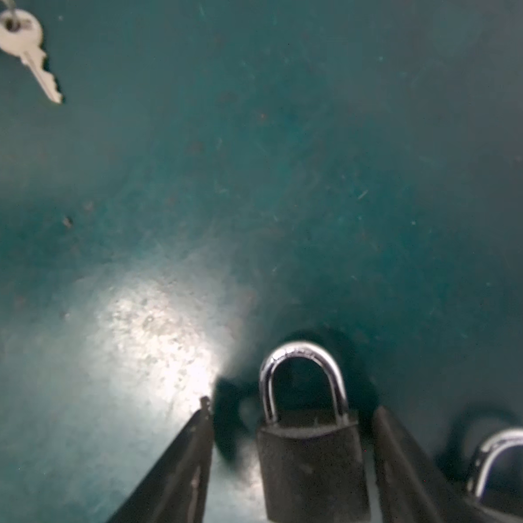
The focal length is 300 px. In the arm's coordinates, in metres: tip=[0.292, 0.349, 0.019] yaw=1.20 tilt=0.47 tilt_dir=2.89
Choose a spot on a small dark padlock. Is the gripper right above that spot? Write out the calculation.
Small dark padlock: at (312, 464)
Where the gripper would land: (290, 426)
Offset right in the image ≈ 0.007 m
Offset up in the image ≈ -0.006 m
Image right, in the arm's axes = (cos(yaw), sin(yaw)) = (cos(1.20), sin(1.20)) = (0.362, 0.932)
Image up, in the arm's axes = (-sin(yaw), cos(yaw)) = (-0.932, 0.362)
Move = offset right × image right + offset up × image up = 0.007 × (0.362, 0.932) + (-0.006) × (-0.932, 0.362) = (0.008, 0.004) m
Goal = tip + move = (0.292, 0.349) + (0.008, 0.004) = (0.300, 0.353) m
Length of the move = √(0.008² + 0.004²) = 0.009 m
Lined up (within 0.02 m)? 0.009 < 0.02, so yes
